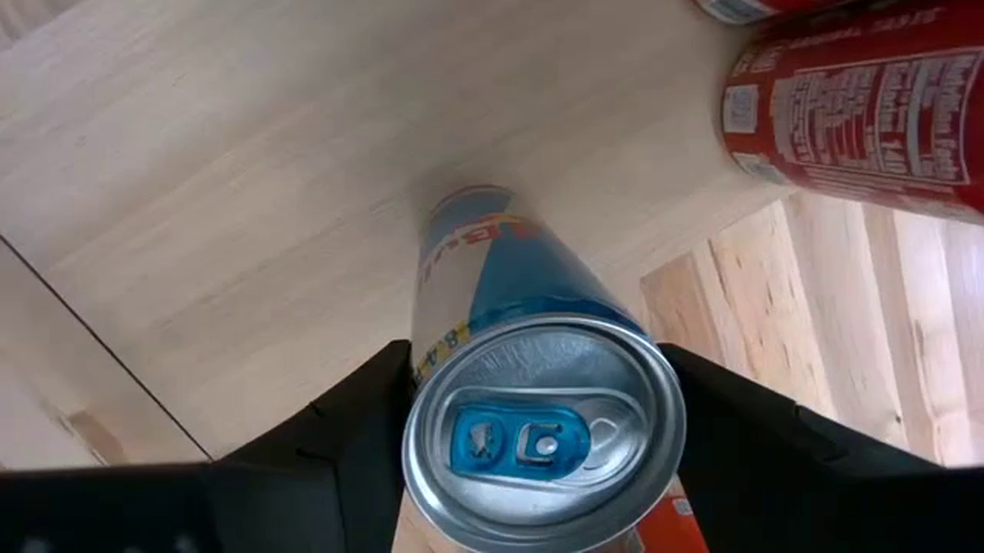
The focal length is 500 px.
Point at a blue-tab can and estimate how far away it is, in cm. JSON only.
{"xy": [545, 435], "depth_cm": 8.7}
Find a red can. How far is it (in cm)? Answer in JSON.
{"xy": [852, 105], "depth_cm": 13.7}
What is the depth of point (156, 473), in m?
0.035
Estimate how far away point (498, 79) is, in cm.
19.7
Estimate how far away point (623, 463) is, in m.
0.092
